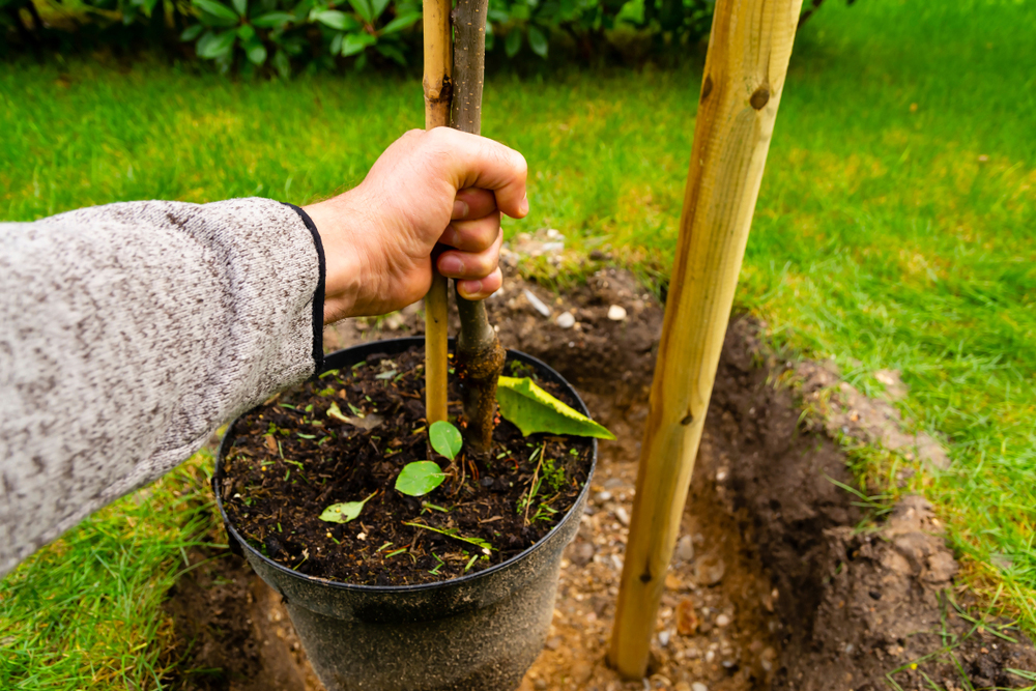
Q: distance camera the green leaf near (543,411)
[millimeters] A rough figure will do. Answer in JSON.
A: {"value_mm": 566}
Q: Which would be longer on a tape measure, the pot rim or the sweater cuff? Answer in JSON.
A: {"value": "pot rim"}
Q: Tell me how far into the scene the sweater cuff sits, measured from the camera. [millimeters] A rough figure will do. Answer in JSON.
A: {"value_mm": 405}
